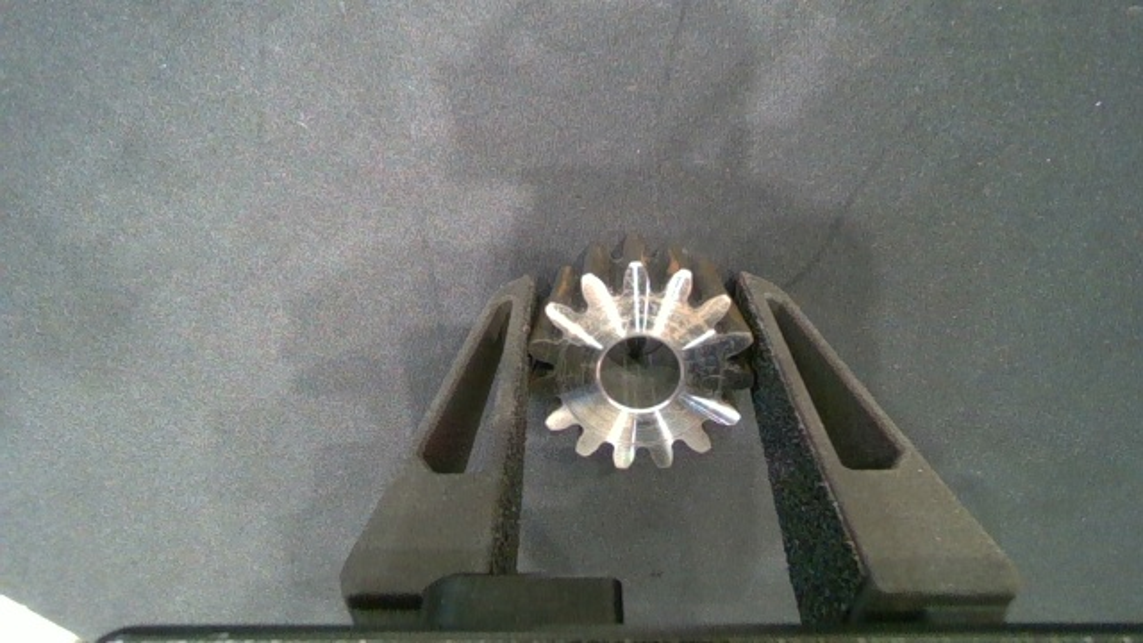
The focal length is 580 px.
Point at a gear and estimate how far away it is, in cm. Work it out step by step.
Location: (645, 354)
Edges: (642, 263), (645, 447)
Apparent span = sqrt((645 - 642)^2 + (447 - 263)^2) = 184 px
Actual span: about 3.4 cm
Depth = focal length * actual span / apparent span = 580 * 3.4 / 184 = 10.7 cm
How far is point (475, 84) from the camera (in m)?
0.11
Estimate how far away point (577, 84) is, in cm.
11.1
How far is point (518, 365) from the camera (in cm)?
9.4
